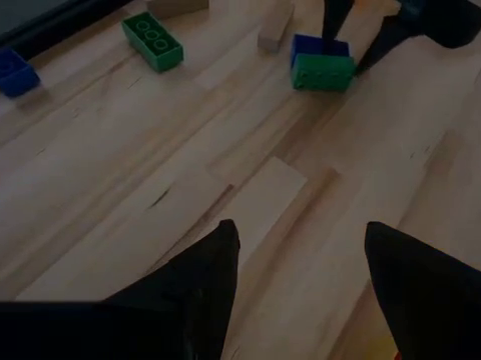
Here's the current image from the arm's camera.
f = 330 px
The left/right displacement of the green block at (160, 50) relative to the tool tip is one hundred twenty-seven millimetres left.
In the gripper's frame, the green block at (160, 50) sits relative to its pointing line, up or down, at seventy millimetres up.
